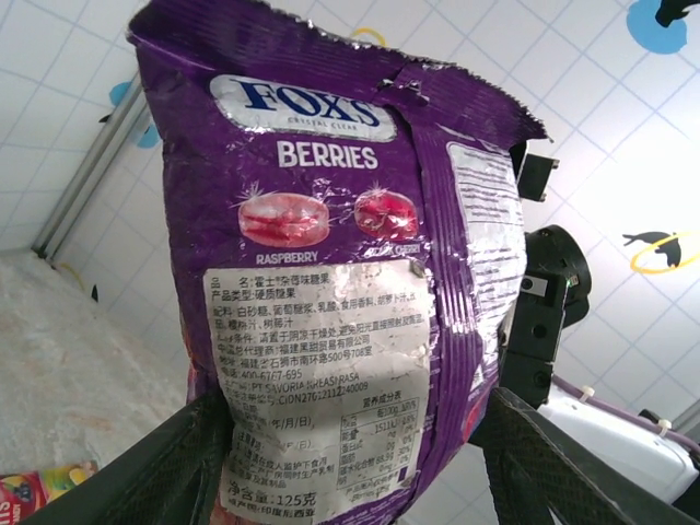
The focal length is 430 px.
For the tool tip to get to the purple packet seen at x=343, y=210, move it 0.2 centimetres left, 4.2 centimetres up and 1.5 centimetres forward.
